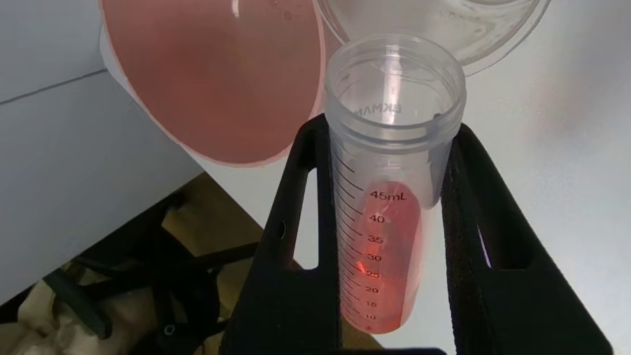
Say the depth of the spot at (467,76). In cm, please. Maybe 24.5cm.
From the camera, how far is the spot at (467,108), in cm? Close to 25.4cm.
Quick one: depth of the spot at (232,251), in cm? Close to 116.9cm.
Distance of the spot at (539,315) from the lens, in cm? Maybe 6.9cm.
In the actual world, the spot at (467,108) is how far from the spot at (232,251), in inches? They're about 38.9in apart.
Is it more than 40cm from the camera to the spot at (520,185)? No
